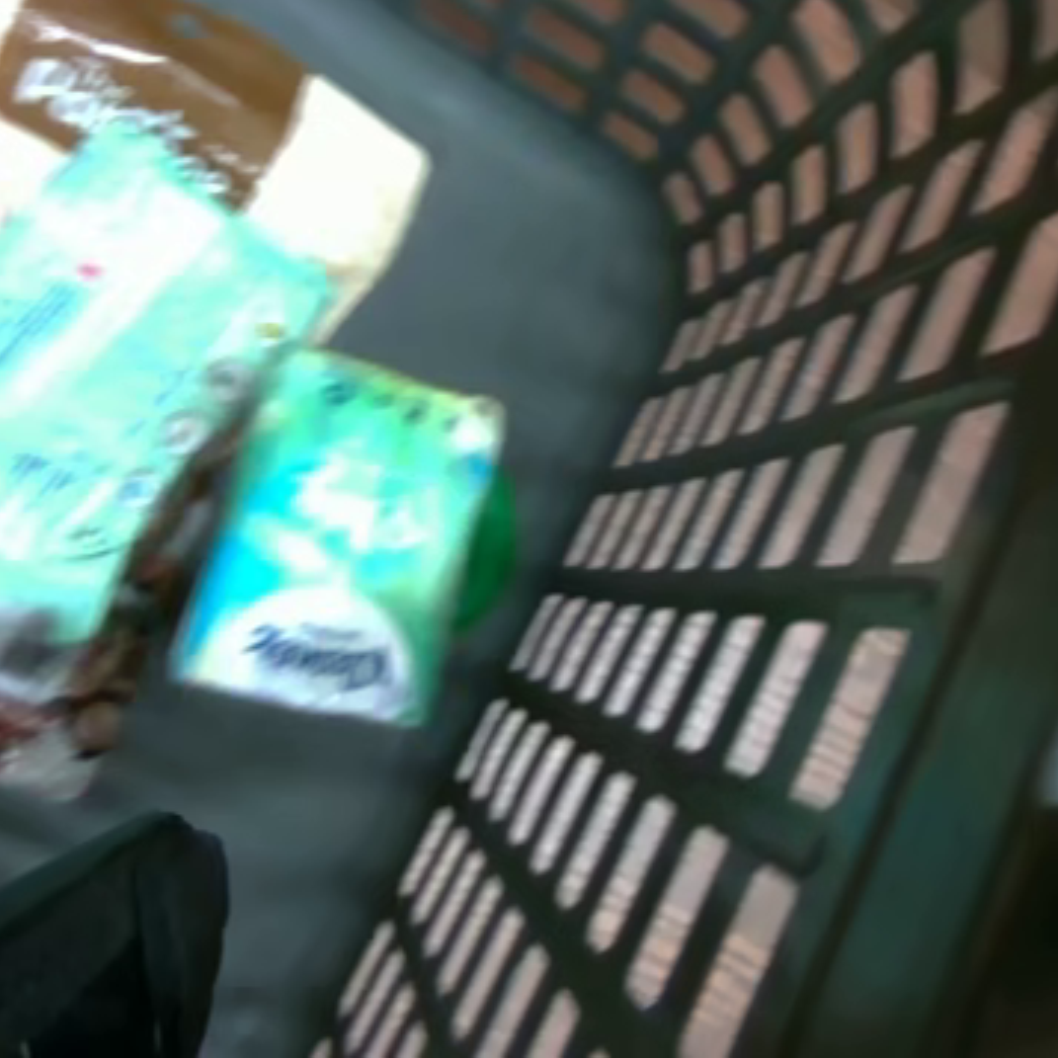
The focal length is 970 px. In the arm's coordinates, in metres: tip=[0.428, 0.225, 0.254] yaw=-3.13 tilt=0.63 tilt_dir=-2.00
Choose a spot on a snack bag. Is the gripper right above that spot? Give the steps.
Snack bag: at (318, 617)
Where the gripper would land: (448, 700)
Gap right in the picture: about -0.037 m
Gap up in the picture: about 0.024 m
Picture right, in the arm's axes = (cos(yaw), sin(yaw)) = (cos(-3.13), sin(-3.13)) = (-1.000, -0.012)
Picture up, in the arm's axes = (-sin(yaw), cos(yaw)) = (0.012, -1.000)
Move = gap right * picture right + gap up * picture up = -0.037 * (-1.000, -0.012) + 0.024 * (0.012, -1.000) = (0.037, -0.024) m
New position = tip + move = (0.428, 0.225) + (0.037, -0.024) = (0.465, 0.201) m
Distance to move = sqrt(0.037^2 + (-0.024)^2) = 0.044 m
Lined up (within 0.02 m)? 0.044 >= 0.02, so no
